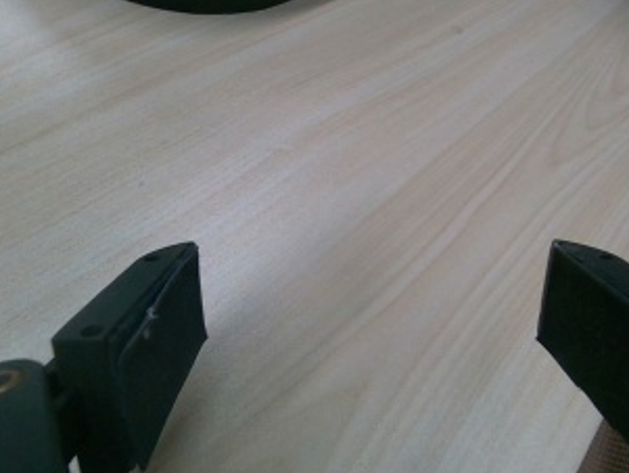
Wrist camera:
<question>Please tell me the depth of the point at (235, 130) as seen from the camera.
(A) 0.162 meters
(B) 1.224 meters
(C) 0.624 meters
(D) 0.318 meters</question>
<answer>(A) 0.162 meters</answer>
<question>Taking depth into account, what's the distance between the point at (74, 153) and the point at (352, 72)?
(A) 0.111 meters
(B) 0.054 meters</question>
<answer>(A) 0.111 meters</answer>
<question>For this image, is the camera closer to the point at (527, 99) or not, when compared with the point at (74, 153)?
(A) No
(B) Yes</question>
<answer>(A) No</answer>
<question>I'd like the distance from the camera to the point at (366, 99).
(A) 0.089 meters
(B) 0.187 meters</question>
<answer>(B) 0.187 meters</answer>
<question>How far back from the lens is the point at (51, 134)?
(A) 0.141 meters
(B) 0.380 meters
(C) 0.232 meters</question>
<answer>(A) 0.141 meters</answer>
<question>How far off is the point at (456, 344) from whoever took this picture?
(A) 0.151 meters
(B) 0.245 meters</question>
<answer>(A) 0.151 meters</answer>
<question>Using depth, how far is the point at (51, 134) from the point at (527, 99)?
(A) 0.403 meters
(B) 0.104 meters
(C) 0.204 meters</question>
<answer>(C) 0.204 meters</answer>
